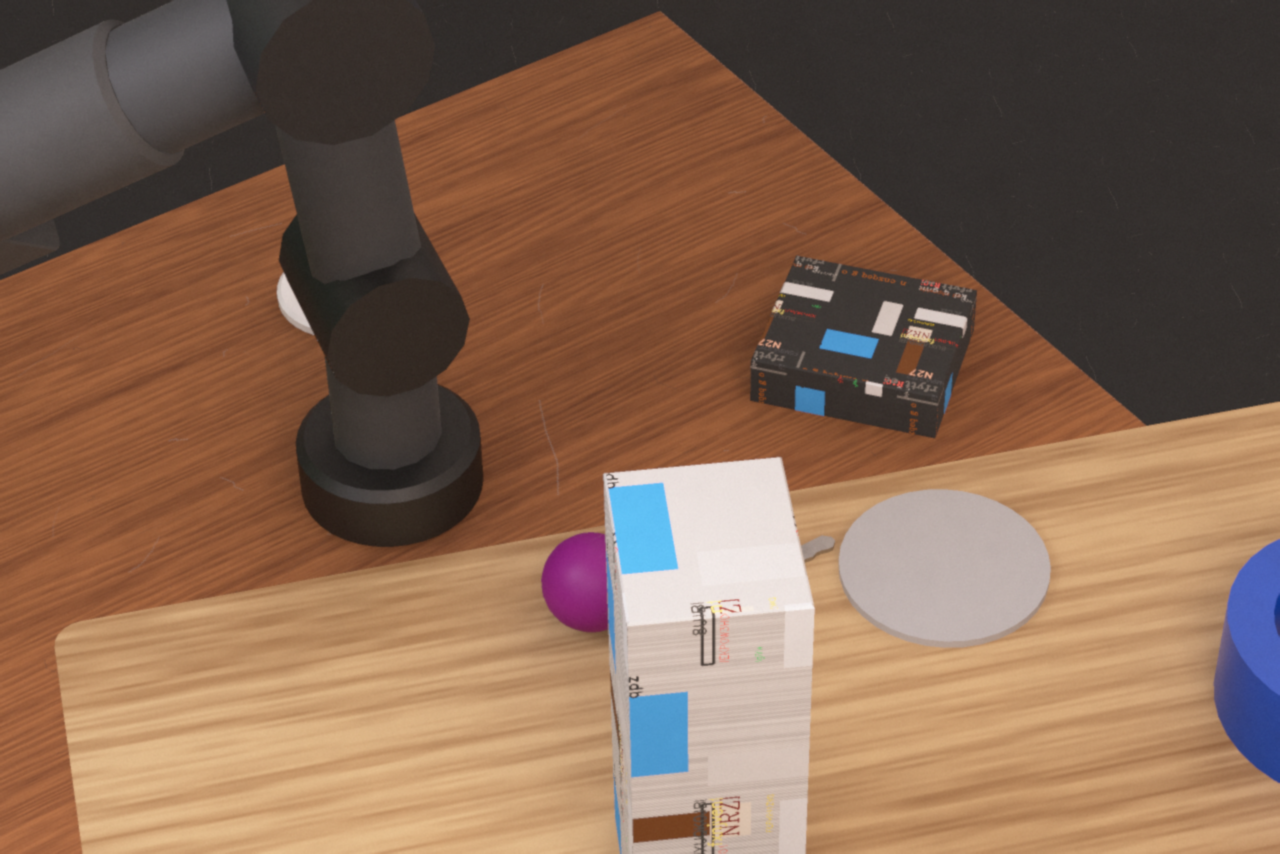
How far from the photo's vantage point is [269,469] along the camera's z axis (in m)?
1.362

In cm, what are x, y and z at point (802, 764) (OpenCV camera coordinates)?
(5.9, 12.3, 108.5)

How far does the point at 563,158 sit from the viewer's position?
1.524 m

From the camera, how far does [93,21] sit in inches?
123.05

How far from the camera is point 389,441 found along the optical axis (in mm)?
1299

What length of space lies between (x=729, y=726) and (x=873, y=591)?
242mm

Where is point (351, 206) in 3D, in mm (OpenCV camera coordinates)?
(-116, -89, 1206)

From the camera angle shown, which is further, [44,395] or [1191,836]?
[44,395]

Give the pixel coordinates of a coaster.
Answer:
(944, 568)

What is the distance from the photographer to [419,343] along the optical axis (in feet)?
4.114

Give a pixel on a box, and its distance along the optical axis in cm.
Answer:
(863, 346), 137.7 cm

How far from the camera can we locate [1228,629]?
1219mm

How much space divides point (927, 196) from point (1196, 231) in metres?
0.259

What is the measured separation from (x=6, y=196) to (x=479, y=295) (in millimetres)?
428

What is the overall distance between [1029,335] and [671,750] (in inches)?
16.59

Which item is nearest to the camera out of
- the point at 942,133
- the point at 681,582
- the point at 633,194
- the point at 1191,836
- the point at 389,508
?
the point at 681,582

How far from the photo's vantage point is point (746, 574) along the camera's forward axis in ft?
3.411

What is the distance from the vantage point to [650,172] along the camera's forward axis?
1.515 meters

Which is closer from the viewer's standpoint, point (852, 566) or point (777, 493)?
point (777, 493)
